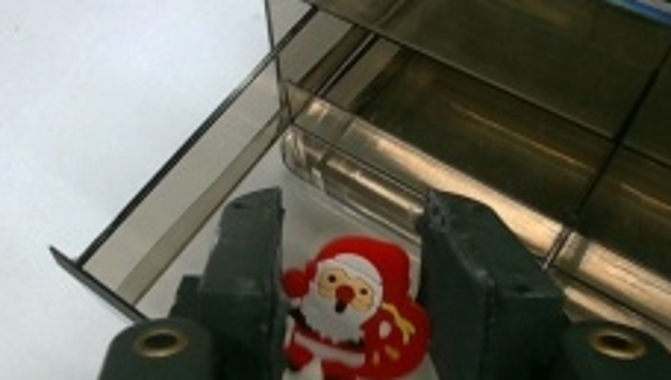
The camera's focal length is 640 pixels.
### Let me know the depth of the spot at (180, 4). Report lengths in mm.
251 mm

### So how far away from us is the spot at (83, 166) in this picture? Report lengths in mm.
207 mm

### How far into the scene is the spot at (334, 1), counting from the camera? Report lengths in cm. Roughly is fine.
14 cm

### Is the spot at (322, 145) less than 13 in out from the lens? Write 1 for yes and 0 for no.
1

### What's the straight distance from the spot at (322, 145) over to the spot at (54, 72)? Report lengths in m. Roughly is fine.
0.11 m

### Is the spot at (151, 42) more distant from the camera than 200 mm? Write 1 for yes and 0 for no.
1

